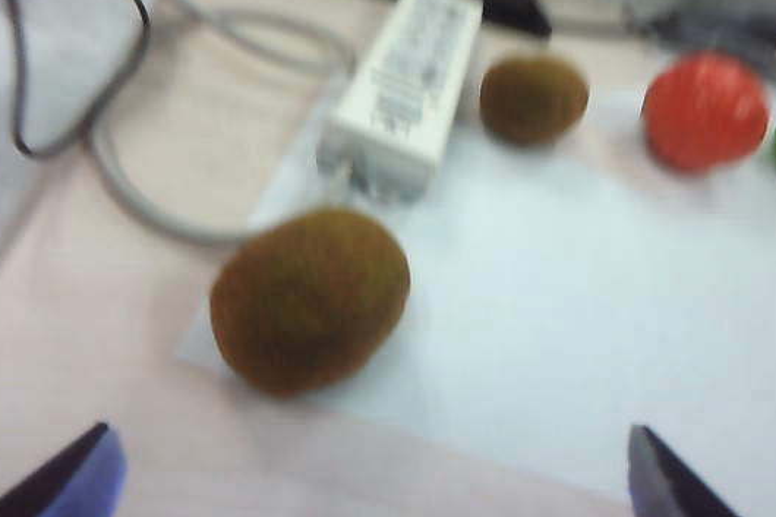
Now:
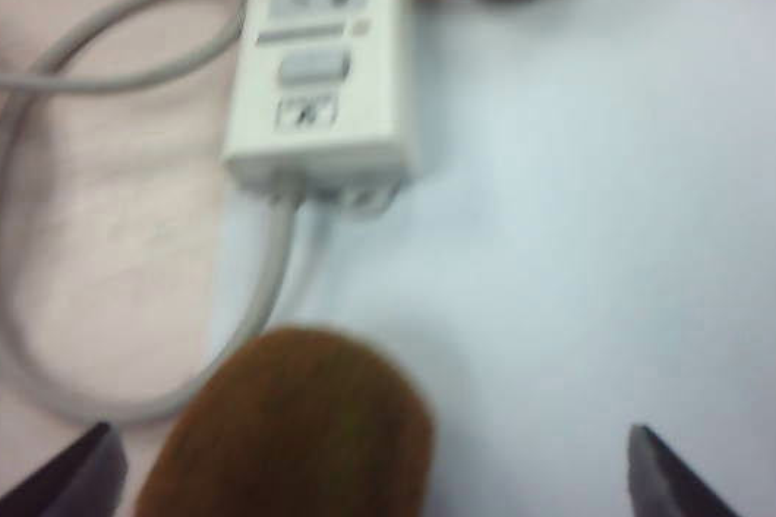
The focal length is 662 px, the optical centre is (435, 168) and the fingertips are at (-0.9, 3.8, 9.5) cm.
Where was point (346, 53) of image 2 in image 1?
[421, 112]
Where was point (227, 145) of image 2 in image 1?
[337, 114]
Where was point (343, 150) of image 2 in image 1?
[403, 156]
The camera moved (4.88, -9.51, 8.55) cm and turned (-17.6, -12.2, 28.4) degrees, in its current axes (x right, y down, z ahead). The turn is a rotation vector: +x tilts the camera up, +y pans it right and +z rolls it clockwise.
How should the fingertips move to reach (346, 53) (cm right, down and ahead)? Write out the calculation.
Same point in image 1: (421, 112)
Lens distortion: small
Without the rotation = (421, 112) rotated by (17.6, 12.2, -28.4) degrees = (482, -121)
Shift in y = -121 − 53 = -174 px
Pixels from centre = -121 − 168 = -289 px
Depth = (focal length × move down − pixels from centre × move ahead) ÷ shift = (662 × (-9.51) − (-289) × 8.55) ÷ (-174) = (-6295.62 − (-2470.95)) ÷ (-174) = -3824.67 ÷ (-174) = 22.0 cm
Right of the camera = (x − centre x) × depth ÷ focal length = (346 − 435) × 22.0 ÷ 662 = -3.0 cm
Down from the camera = (y − centre y) × depth ÷ focal length = (53 − 168) × 22.0 ÷ 662 = -3.8 cm
Offset = (right, down, depth) − fingertips = (-3.0, -3.8, 22.0) − (-0.9, 3.8, 9.5) = (-2.1, -7.6, 12.5) cm
Between the fingers? no
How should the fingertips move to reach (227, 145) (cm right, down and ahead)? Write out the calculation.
Same point in image 1: (337, 114)
Lens distortion: small
Without the rotation = (337, 114) rotated by (17.6, 12.2, -28.4) degrees = (406, -70)
Shift in y = -70 − 145 = -215 px
Pixels from centre = -70 − 168 = -238 px
Depth = (focal length × move down − pixels from centre × move ahead) ÷ shift = (662 × (-9.51) − (-238) × 8.55) ÷ (-215) = (-6295.62 − (-2034.9)) ÷ (-215) = -4260.72 ÷ (-215) = 19.8 cm
Right of the camera = (x − centre x) × depth ÷ focal length = (227 − 435) × 19.8 ÷ 662 = -6.2 cm
Down from the camera = (y − centre y) × depth ÷ focal length = (145 − 168) × 19.8 ÷ 662 = -0.7 cm
Offset = (right, down, depth) − fingertips = (-6.2, -0.7, 19.8) − (-0.9, 3.8, 9.5) = (-5.3, -4.5, 10.3) cm
Between the fingers? no
